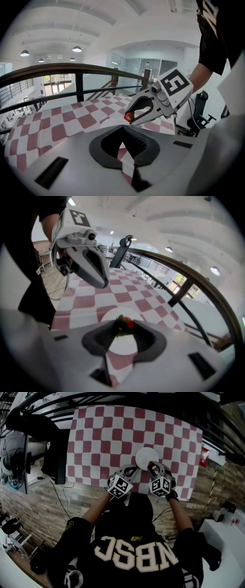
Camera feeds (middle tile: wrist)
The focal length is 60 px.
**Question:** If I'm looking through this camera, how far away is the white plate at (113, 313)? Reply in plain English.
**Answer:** The distance from the camera to the white plate at (113, 313) is 192 mm.

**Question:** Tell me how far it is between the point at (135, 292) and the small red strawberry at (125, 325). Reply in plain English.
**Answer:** The actual distance between the point at (135, 292) and the small red strawberry at (125, 325) is close to 255 mm.

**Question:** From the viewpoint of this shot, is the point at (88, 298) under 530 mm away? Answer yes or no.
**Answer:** Yes.

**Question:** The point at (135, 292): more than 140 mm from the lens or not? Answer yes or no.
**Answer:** Yes.

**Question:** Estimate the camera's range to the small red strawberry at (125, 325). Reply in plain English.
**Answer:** The camera is separated from the small red strawberry at (125, 325) by 105 mm.

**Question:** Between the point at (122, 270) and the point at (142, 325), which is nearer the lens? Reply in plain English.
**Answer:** Between the point at (122, 270) and the point at (142, 325), the nearer to the camera turns out to be the point at (142, 325).

